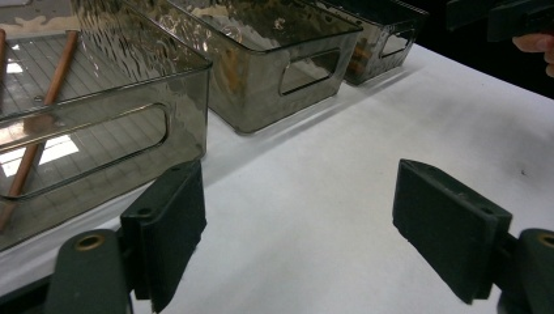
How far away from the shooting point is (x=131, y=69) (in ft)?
0.864

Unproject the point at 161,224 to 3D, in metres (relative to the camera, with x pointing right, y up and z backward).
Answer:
(-0.027, -0.016, -0.066)

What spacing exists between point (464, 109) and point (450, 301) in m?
0.288

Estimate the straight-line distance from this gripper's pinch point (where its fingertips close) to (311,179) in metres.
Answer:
0.113

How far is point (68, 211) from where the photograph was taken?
157 millimetres

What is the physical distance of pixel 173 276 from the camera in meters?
0.073

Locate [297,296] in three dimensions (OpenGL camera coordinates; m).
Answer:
(0.011, -0.077, -0.156)

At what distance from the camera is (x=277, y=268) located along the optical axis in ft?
0.544

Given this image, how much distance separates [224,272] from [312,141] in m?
0.144

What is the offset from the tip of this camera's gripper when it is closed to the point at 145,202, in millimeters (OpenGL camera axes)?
(-42, -4, 43)

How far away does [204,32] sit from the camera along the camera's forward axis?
0.221 m

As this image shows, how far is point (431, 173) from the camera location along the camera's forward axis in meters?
0.087

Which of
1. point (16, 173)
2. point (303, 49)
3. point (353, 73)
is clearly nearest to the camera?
point (16, 173)

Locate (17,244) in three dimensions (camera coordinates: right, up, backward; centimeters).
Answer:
(-13.5, -4.5, -14.7)

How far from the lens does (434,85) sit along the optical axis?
41.0 cm

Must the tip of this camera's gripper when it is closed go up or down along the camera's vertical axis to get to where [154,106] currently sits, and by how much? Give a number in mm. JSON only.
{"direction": "up", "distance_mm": 36}

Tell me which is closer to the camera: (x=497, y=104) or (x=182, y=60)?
(x=182, y=60)

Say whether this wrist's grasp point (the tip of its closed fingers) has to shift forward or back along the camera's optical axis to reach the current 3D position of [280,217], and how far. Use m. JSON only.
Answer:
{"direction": "forward", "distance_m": 0.079}

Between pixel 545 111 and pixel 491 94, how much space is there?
2.97 inches

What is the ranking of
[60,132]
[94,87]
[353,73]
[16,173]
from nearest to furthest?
[60,132]
[16,173]
[94,87]
[353,73]

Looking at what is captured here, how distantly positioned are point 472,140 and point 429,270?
20.0 centimetres

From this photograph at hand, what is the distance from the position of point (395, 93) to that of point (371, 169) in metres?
0.168

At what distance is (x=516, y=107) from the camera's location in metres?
0.405

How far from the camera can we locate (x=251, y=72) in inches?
8.10

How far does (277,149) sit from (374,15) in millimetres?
337

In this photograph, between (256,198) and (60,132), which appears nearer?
(60,132)

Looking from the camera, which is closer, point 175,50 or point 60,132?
point 60,132
